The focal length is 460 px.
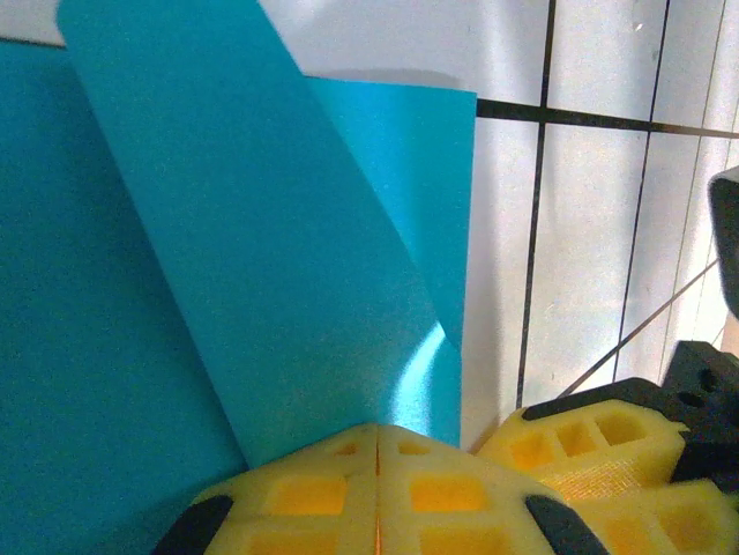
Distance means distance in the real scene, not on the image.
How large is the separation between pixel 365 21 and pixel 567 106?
83 millimetres

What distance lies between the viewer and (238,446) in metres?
0.072

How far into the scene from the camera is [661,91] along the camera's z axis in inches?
7.57

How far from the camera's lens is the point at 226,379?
6.6 centimetres

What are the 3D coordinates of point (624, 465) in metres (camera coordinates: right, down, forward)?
(0.062, 0.045, 0.110)

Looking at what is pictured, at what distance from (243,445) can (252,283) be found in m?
0.026

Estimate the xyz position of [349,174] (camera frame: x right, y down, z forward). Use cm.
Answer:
(-0.3, -1.7, 7.4)

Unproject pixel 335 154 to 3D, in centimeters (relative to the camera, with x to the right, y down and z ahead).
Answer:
(-0.5, -2.0, 7.1)

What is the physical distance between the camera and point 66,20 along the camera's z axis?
0.047 meters

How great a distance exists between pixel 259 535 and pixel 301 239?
0.041 m

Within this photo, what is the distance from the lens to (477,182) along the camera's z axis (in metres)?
0.107

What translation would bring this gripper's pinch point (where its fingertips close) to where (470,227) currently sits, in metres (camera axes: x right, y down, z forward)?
(0.023, -0.047, 0.015)

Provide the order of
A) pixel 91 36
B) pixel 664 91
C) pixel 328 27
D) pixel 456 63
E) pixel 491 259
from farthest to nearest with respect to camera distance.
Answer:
pixel 664 91, pixel 491 259, pixel 456 63, pixel 328 27, pixel 91 36

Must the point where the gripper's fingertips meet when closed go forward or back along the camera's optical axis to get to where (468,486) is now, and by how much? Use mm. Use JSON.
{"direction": "back", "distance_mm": 22}

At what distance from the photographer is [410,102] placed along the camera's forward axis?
8.1cm

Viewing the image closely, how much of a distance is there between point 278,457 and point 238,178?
0.045 meters

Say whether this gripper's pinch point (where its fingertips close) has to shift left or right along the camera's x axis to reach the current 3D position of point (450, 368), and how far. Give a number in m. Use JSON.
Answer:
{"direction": "right", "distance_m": 0.018}

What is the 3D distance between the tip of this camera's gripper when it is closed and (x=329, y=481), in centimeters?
2.4

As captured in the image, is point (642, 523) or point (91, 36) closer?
point (91, 36)

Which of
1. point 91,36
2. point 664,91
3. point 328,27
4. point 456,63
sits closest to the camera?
point 91,36

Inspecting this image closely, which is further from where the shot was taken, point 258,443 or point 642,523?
point 642,523

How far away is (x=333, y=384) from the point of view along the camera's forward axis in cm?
8.0

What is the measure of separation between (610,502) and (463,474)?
5.7cm

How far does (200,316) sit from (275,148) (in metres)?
0.025

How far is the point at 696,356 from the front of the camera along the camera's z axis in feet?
0.448

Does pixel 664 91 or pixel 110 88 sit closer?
pixel 110 88

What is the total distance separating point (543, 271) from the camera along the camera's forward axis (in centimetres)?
14.1
